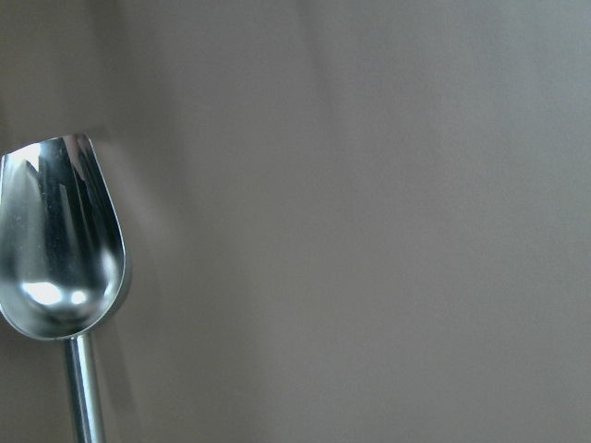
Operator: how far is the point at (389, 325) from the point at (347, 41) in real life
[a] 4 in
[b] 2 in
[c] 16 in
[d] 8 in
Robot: d
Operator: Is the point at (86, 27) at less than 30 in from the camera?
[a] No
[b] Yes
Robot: b
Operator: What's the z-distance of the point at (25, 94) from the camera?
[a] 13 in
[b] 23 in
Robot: a
